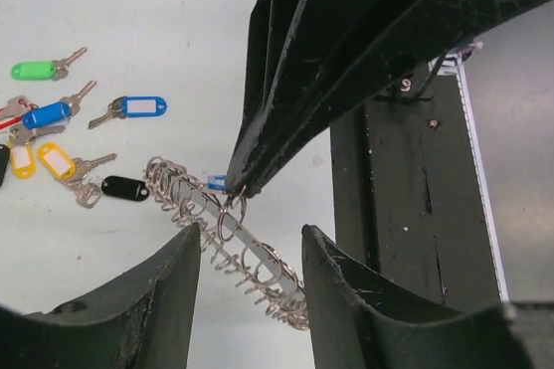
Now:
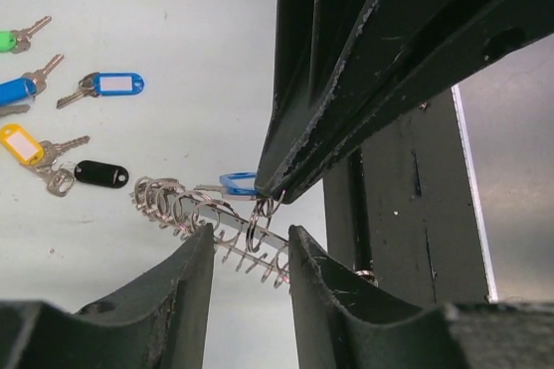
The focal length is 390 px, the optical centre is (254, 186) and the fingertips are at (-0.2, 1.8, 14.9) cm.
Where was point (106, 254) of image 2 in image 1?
[127, 261]
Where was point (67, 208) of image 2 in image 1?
[94, 219]
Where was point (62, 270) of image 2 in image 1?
[86, 275]
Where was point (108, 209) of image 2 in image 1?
[131, 220]
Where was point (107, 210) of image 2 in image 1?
[130, 221]
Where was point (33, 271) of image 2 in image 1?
[61, 275]
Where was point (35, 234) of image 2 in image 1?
[65, 242]
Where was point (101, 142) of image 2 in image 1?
[127, 159]
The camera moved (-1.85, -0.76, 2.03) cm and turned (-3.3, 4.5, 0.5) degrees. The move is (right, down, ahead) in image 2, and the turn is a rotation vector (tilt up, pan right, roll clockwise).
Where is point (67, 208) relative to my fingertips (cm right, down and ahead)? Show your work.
Same point in image 1: (94, 219)
Lens distortion: small
With the camera's turn undone = (94, 219) rotated by (3.3, -4.5, -0.5) degrees = (58, 199)
Disparity in x = 58 - 67 = -9 px, too small to triangulate
Estimated depth ~ 34.6 cm
Right of the camera = (x - centre x) * depth / focal length = (67 - 254) * 34.6 / 390 = -16.6 cm
Down from the camera = (y - centre y) * depth / focal length = (208 - 186) * 34.6 / 390 = 2.0 cm
Offset = (right, down, depth) - fingertips = (-16.6, 2.0, 34.6) - (-0.2, 1.8, 14.9) = (-16.4, 0.2, 19.7) cm
Between the fingers? no
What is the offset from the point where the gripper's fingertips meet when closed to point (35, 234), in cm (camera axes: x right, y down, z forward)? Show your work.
Same point in image 1: (65, 242)
Lens distortion: small
With the camera's turn undone = (65, 242) rotated by (3.3, -4.5, -0.5) degrees = (27, 223)
Disparity in y = 223 - 234 = -11 px
Pixels from centre = 223 - 186 = 37 px
Depth = (focal length * move down - pixels from centre * move ahead) / disparity = (390 * (-0.76) - 37 * 2.03) / (-11) = (-296.4 - 75.11) / (-11) = -371.51 / (-11) = 33.8 cm
Right of the camera ~ -19.2 cm
Down from the camera ~ 4.1 cm
Offset = (right, down, depth) - fingertips = (-19.2, 4.1, 33.8) - (-0.2, 1.8, 14.9) = (-19.0, 2.3, 18.9) cm
Between the fingers? no
